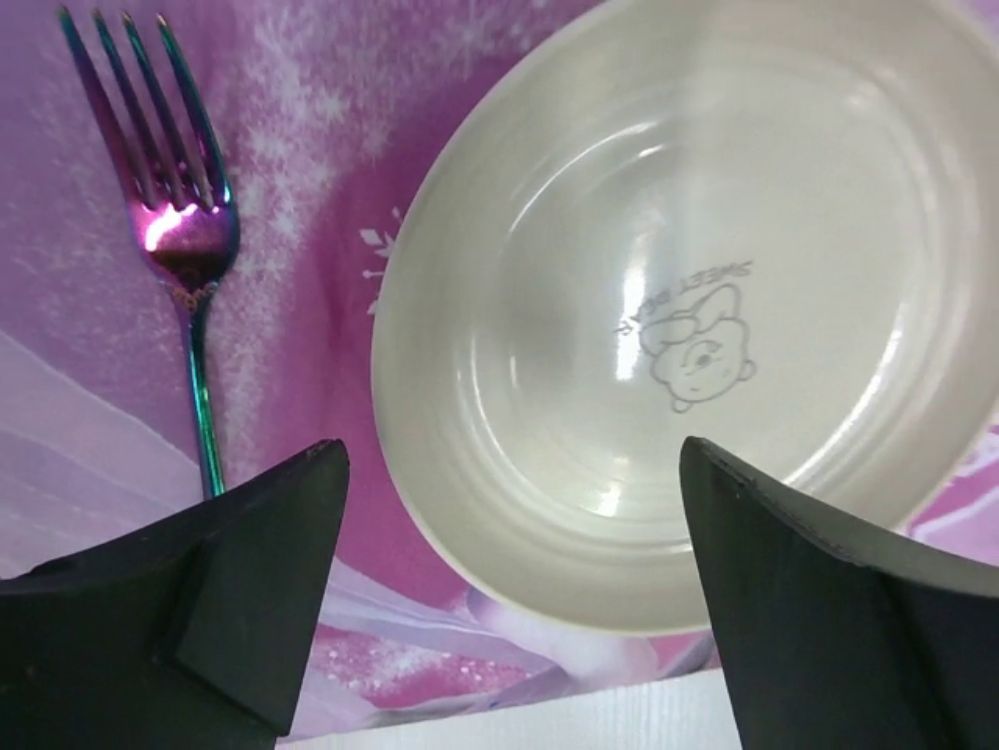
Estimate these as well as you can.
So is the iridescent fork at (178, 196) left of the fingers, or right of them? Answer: left
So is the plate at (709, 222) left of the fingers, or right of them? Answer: right
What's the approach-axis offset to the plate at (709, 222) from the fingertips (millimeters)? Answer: about 66 millimeters
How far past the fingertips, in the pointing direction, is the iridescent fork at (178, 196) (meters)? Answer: about 0.052 meters
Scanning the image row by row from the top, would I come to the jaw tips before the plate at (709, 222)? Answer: no
